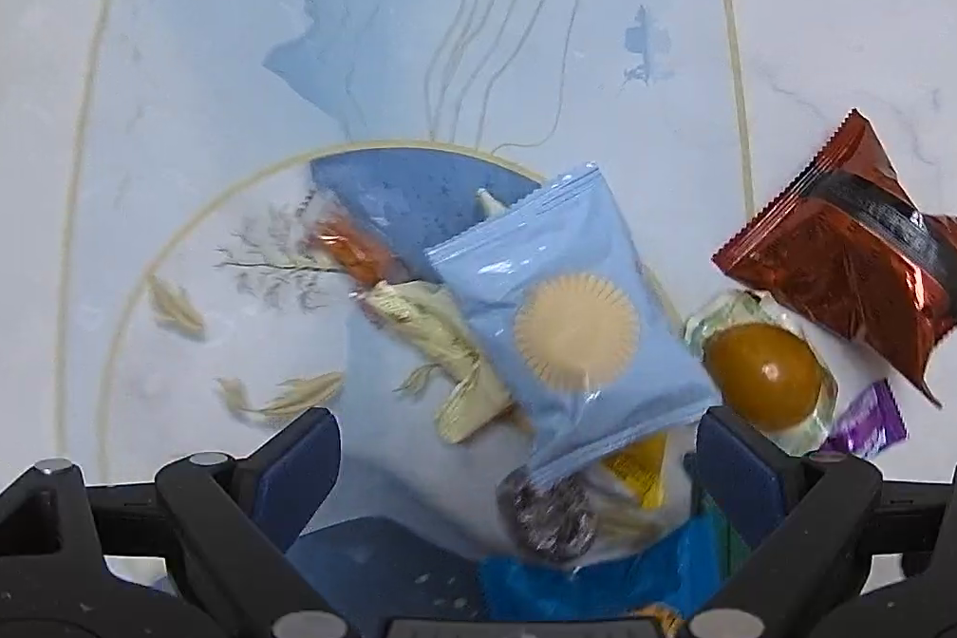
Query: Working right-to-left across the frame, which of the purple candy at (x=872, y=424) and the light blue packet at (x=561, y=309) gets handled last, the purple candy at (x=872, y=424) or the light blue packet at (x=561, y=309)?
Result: the light blue packet
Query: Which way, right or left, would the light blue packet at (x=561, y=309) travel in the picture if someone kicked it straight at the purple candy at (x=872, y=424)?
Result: right
